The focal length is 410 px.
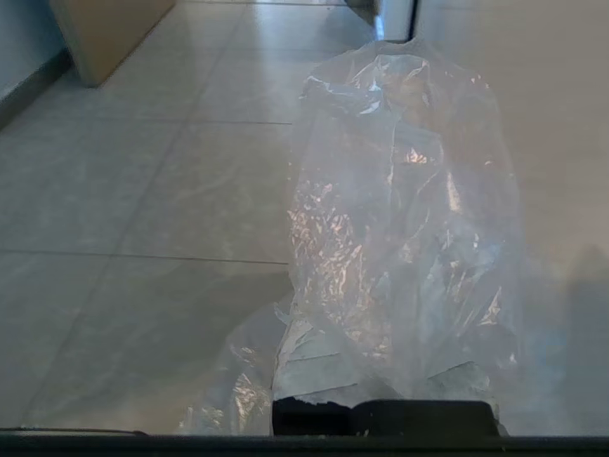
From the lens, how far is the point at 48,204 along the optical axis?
3.741 ft

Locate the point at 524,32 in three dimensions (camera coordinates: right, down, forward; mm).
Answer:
(772, -687, 1406)

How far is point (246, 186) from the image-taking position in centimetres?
118.0

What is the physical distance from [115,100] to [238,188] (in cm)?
72.3

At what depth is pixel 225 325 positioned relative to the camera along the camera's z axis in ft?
2.838

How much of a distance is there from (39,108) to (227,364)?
1.262 m

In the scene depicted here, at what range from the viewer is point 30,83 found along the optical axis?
152.8 centimetres

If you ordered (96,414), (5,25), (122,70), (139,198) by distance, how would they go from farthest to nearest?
(122,70) > (5,25) > (139,198) > (96,414)

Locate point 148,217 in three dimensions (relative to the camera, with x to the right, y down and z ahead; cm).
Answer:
(-40.9, -2.8, 109.7)

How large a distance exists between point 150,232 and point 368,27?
1557 mm

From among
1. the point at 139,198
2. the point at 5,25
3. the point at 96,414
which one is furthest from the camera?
the point at 5,25

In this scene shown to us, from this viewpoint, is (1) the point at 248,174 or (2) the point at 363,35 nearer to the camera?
(1) the point at 248,174

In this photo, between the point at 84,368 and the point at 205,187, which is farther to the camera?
the point at 205,187

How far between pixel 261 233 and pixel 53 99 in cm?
106.6

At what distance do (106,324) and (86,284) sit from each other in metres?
0.132

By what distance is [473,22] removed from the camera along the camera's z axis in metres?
1.569

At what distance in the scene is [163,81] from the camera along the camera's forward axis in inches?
64.54

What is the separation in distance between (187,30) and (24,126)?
929 millimetres

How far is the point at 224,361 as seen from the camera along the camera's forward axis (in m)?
0.806

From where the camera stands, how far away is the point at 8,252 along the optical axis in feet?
3.351

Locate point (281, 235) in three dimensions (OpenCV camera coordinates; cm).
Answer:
(-5.9, 1.8, 103.4)

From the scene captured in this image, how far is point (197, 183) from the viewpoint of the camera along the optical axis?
3.914 ft

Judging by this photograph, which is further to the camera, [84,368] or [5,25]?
[5,25]
